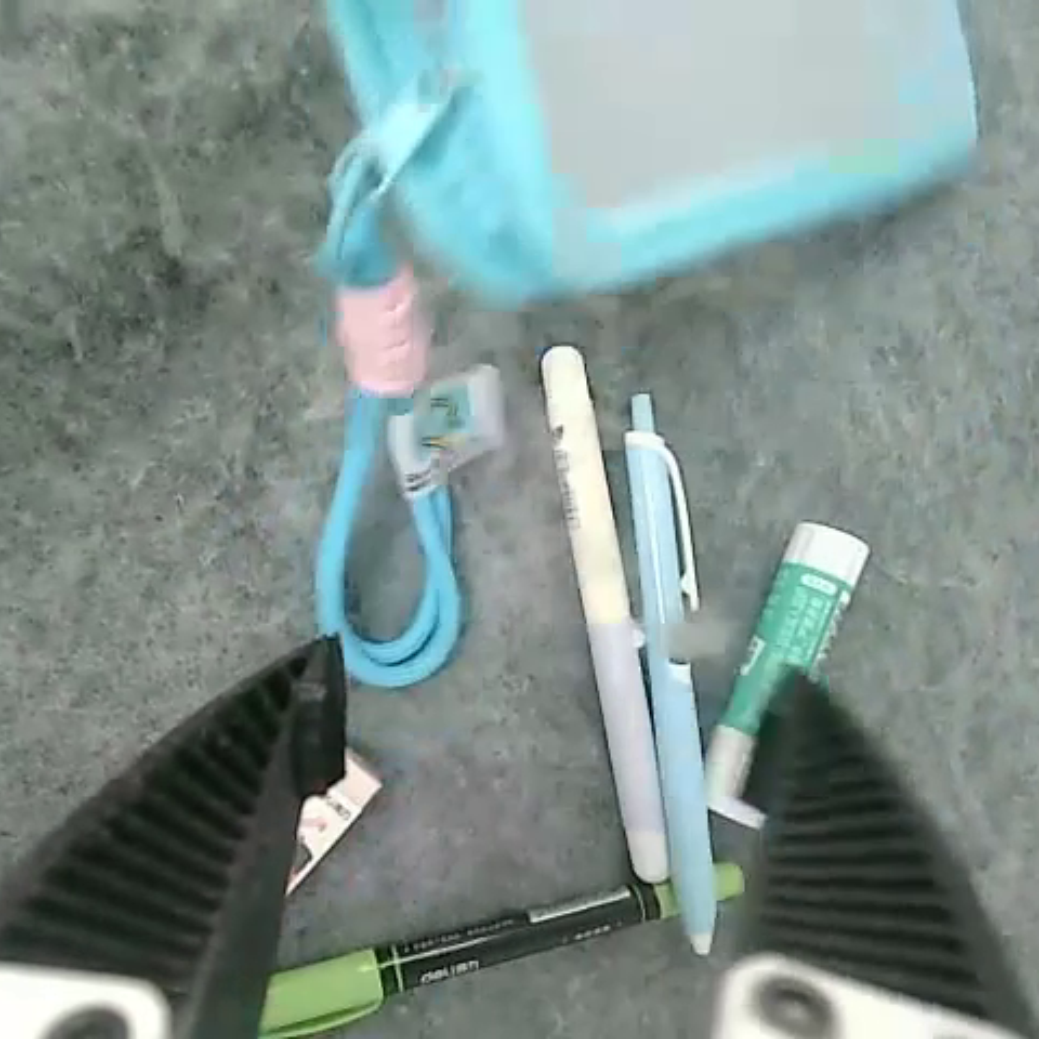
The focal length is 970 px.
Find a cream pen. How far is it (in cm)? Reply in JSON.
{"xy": [600, 585], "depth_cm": 25.4}
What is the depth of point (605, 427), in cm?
26.4
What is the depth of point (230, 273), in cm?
24.6
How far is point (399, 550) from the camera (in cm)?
25.2
